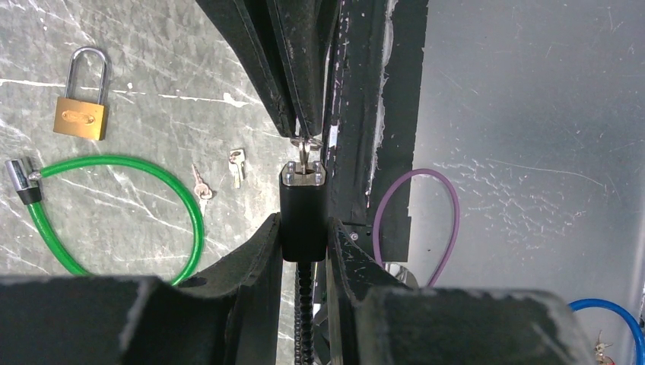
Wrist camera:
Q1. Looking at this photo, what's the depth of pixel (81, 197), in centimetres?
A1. 43.1 cm

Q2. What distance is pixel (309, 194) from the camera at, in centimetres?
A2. 12.0 cm

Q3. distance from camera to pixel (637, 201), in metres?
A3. 0.485 m

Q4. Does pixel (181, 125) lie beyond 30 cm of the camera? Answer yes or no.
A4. yes

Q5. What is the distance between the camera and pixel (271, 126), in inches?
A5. 17.3 in

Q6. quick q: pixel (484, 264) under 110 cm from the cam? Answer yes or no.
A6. yes

